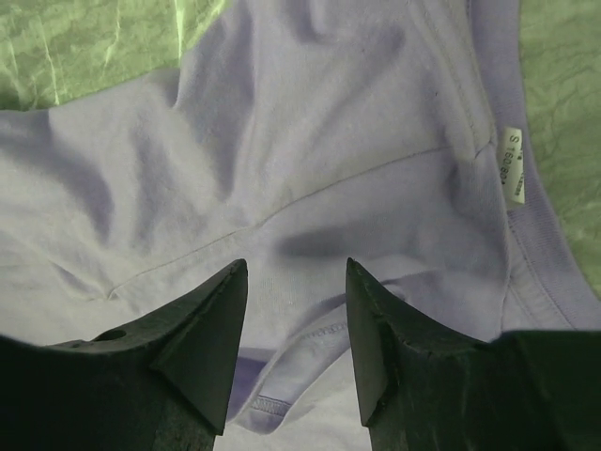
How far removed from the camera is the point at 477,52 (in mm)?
132

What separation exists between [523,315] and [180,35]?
0.195 metres

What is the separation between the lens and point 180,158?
17.1 cm

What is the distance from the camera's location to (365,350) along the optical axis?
0.095 m

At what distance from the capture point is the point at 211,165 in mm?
169

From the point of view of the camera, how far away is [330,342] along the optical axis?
0.605ft

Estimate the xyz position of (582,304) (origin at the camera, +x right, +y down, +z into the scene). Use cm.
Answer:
(11.4, 3.4, 15.2)

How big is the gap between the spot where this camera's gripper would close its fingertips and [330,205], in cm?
3.3

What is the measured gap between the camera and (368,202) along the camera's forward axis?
158 millimetres

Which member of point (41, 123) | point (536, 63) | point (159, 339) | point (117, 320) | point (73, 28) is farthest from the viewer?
point (117, 320)

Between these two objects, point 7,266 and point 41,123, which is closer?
point 41,123

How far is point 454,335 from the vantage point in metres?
0.076

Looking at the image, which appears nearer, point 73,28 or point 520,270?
point 520,270

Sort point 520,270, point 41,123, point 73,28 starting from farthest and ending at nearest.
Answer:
1. point 41,123
2. point 73,28
3. point 520,270

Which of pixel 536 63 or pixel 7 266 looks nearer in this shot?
pixel 536 63

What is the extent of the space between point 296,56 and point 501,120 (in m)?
0.084

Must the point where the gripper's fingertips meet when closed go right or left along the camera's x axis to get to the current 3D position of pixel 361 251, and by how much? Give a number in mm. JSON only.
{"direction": "right", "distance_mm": 29}

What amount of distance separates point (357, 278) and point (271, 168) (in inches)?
2.66

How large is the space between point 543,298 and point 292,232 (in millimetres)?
112

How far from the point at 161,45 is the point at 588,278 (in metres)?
0.208

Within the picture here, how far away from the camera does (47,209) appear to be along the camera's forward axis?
0.194 m

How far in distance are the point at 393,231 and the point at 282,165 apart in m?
0.056

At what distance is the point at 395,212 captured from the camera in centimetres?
15.8

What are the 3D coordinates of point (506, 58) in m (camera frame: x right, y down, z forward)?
(0.071, -0.059, 0.131)

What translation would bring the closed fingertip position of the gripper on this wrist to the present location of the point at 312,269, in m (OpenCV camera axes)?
(0.007, 0.003, 0.025)

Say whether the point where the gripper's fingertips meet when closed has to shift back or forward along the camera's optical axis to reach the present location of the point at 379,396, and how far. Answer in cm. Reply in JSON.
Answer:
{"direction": "back", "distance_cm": 7.4}

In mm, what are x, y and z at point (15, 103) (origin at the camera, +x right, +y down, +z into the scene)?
(-161, -66, 201)
